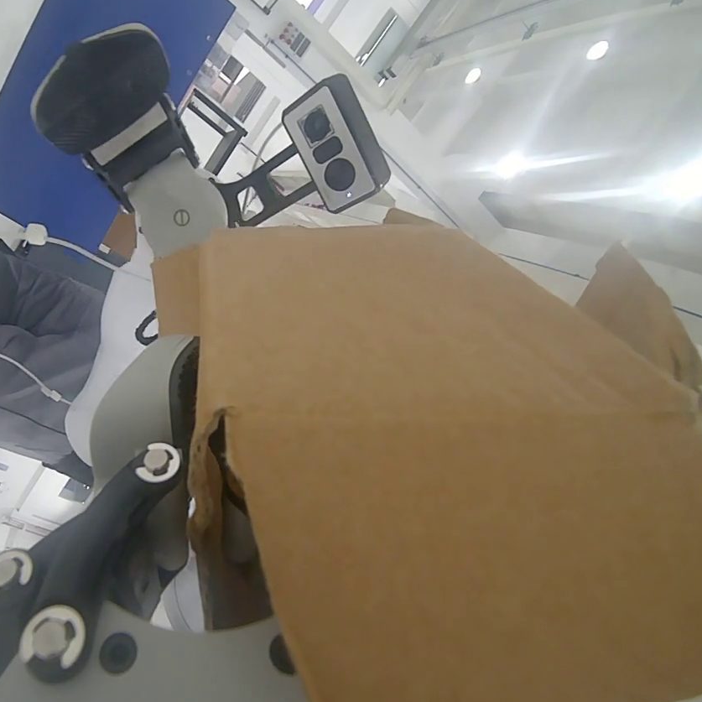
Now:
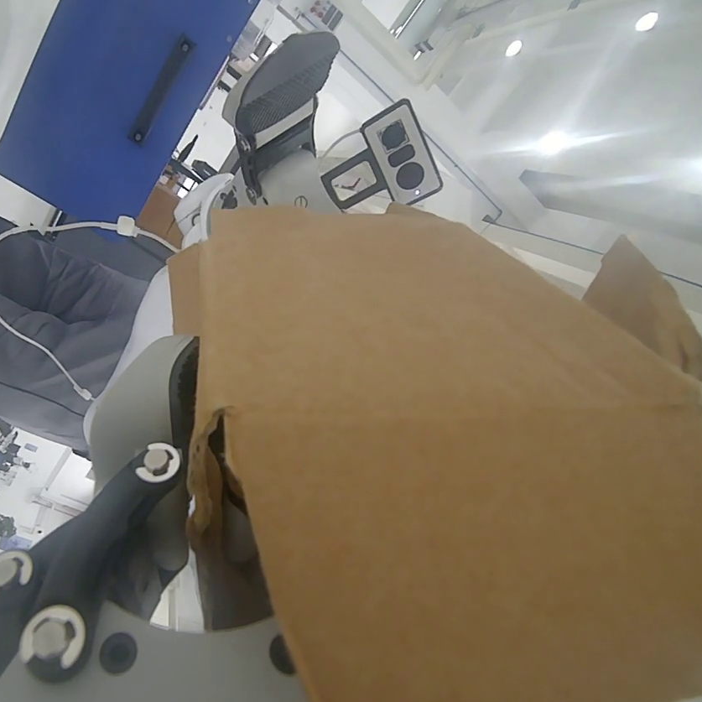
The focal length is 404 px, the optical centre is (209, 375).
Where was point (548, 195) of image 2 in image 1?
[506, 214]
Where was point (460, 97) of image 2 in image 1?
[423, 122]
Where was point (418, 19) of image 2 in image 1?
[382, 48]
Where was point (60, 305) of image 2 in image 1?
[30, 319]
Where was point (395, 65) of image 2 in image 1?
[360, 91]
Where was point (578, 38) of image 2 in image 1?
[533, 66]
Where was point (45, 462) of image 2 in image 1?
[16, 481]
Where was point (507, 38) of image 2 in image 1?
[466, 66]
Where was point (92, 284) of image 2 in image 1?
[62, 298]
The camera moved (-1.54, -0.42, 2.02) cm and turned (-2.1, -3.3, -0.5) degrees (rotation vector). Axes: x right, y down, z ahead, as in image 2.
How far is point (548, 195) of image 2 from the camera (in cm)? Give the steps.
Same point in image 1: (506, 214)
Lens distortion: too large to triangulate
Estimated depth ≈ 454.9 cm
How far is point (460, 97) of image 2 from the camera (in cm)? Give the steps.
Same point in image 1: (423, 122)
Lens distortion: too large to triangulate
Estimated depth ≈ 531.0 cm
